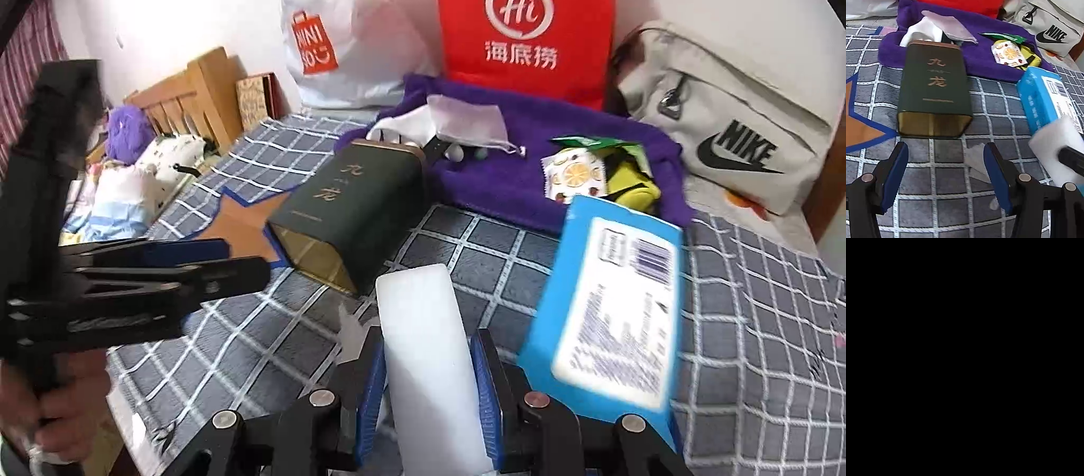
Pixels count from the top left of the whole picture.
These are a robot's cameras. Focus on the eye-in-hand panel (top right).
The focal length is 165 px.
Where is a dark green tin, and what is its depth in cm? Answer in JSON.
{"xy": [933, 89], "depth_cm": 17.2}
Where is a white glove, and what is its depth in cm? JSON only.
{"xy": [919, 30], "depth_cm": 25.7}
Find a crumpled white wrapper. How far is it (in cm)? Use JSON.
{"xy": [976, 154], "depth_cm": 20.7}
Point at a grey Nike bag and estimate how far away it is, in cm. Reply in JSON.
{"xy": [1047, 30], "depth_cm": 39.6}
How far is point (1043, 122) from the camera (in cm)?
21.6
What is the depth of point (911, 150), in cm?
19.2
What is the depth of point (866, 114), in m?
0.203
